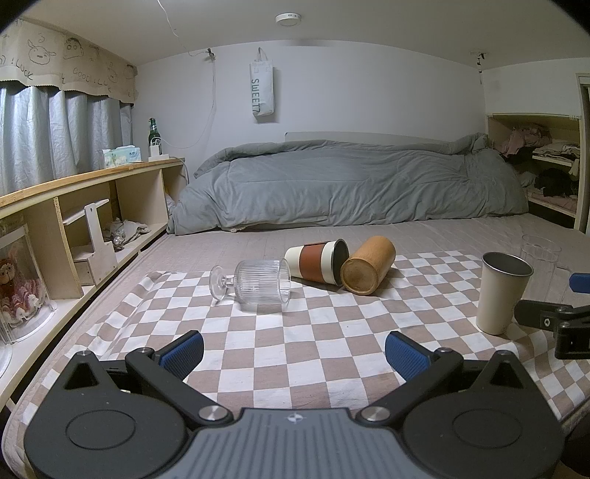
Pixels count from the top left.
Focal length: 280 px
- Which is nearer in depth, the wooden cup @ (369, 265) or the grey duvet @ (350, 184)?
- The nearer to the camera, of the wooden cup @ (369, 265) and the grey duvet @ (350, 184), is the wooden cup.
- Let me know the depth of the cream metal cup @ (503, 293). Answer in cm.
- Along the camera's viewing axis, the cream metal cup @ (503, 293) is 28.7 centimetres out.
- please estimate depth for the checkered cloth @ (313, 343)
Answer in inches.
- From where the picture was taken, the checkered cloth @ (313, 343) is about 13.9 inches away.
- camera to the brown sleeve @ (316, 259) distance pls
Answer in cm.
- From the lens, the brown sleeve @ (316, 259) is about 47.3 centimetres away.
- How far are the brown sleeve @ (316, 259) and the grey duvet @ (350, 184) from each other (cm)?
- The brown sleeve @ (316, 259) and the grey duvet @ (350, 184) sit about 78.8 centimetres from each other.
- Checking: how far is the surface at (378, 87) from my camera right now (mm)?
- Measured from the camera, the surface at (378, 87) is 1273 millimetres away.
